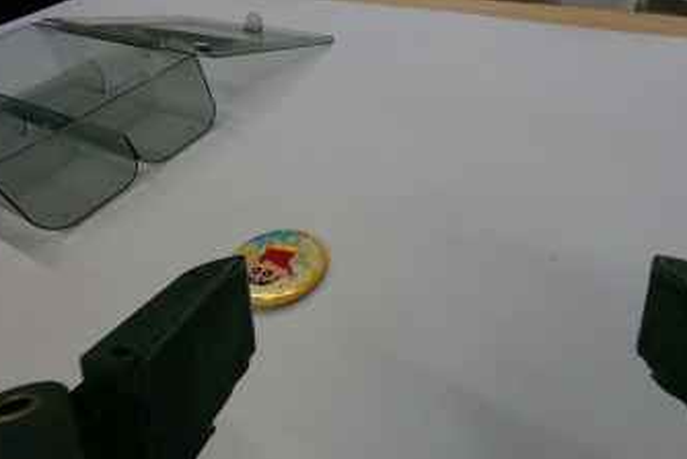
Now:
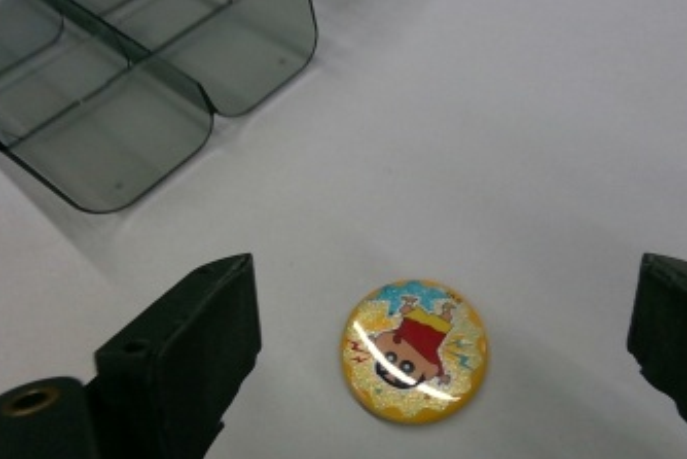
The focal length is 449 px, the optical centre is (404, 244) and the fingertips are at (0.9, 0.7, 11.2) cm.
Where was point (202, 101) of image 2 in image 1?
[128, 150]
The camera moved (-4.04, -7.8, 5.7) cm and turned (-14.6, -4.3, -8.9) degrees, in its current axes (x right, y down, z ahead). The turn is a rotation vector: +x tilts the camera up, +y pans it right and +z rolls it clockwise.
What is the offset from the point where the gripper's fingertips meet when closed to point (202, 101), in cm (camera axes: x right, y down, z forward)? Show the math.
Same point in image 1: (128, 150)
Lens distortion: small
Corrected for the turn = (128, 150) rotated by (14.6, 4.3, 8.9) degrees = (175, -15)
Shift in y = -15 - 101 = -116 px
Pixels from centre = -15 - 244 = -259 px
Depth = (focal length · move down - pixels from centre · move ahead) / shift = (449 · (-7.8) - (-259) · 5.7) / (-116) = (-3502.2 - (-1476.3)) / (-116) = -2025.9 / (-116) = 17.5 cm
Right of the camera = (x - centre x) · depth / focal length = (202 - 404) · 17.5 / 449 = -7.9 cm
Down from the camera = (y - centre y) · depth / focal length = (101 - 244) · 17.5 / 449 = -5.6 cm
Offset = (right, down, depth) - fingertips = (-7.9, -5.6, 17.5) - (0.9, 0.7, 11.2) = (-8.8, -6.3, 6.3) cm
If I closed now, would that point be between the fingertips? no
